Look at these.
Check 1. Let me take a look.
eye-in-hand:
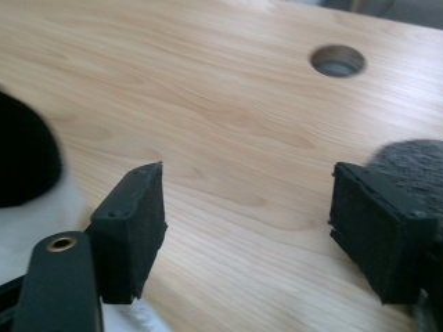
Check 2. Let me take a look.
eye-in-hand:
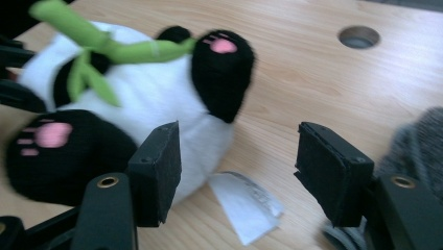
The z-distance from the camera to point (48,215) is 9 inches.
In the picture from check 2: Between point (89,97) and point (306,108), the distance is 8 inches.
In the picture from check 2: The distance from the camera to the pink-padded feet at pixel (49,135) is 4 inches.
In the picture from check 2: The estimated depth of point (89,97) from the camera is 6 inches.
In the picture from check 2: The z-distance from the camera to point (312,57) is 11 inches.
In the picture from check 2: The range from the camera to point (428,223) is 2 inches.
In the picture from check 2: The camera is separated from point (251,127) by 10 inches.
